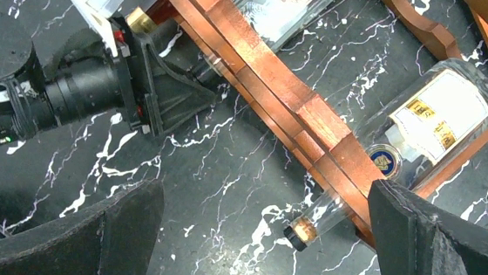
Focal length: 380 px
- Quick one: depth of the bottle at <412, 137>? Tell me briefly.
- About 0.359 m.
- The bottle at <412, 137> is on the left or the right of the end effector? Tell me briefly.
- My answer: right.
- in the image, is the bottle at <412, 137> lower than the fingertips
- No.
